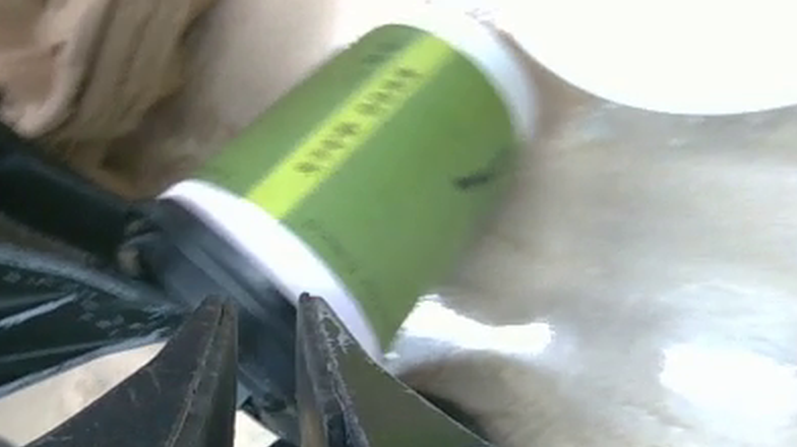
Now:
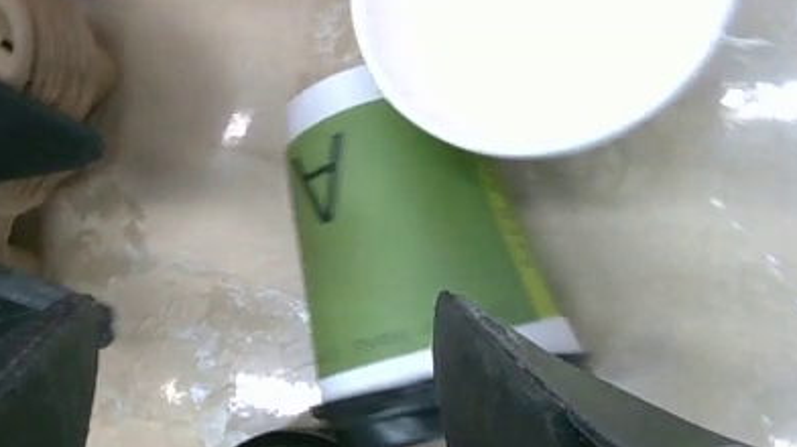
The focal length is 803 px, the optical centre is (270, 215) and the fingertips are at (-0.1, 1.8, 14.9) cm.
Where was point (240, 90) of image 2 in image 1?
[349, 7]
